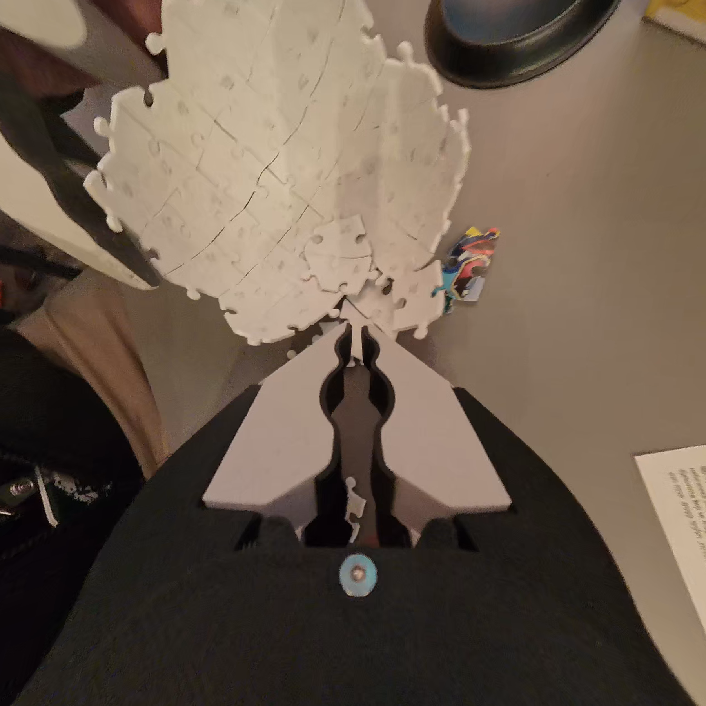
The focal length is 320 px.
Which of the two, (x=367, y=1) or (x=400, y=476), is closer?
(x=400, y=476)

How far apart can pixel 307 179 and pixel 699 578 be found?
22.7 centimetres

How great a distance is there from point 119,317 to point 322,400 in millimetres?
273

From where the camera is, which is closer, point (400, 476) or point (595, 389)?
point (400, 476)

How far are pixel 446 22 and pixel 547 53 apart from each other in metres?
0.05

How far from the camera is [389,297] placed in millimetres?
150

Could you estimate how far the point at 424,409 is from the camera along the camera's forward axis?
0.09 meters

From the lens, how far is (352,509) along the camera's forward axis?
164mm

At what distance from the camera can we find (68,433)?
223 mm

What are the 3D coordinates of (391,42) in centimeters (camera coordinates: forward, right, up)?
(18.7, 2.2, 18.0)

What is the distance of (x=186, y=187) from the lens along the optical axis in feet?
0.46

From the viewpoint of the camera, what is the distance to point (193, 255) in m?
0.14

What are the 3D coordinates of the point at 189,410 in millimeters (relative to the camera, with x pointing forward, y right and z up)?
(220, -113, -41)

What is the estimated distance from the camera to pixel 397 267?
143 mm

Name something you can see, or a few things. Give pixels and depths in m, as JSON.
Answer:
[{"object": "black round stand", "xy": [523, 35], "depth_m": 0.145}]

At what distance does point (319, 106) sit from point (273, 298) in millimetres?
83

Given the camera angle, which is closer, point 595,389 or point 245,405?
point 245,405

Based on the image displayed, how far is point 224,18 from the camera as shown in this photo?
4.55 inches
